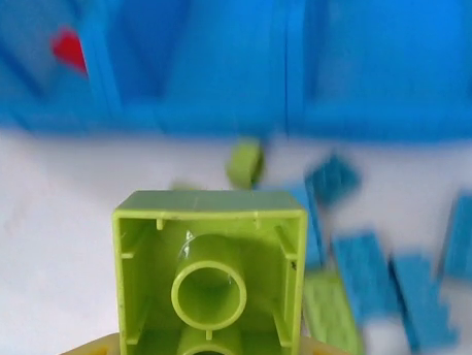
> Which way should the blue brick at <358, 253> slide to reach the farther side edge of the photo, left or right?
Left.
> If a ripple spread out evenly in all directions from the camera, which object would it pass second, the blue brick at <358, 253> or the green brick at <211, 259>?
The blue brick.
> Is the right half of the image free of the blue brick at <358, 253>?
No.
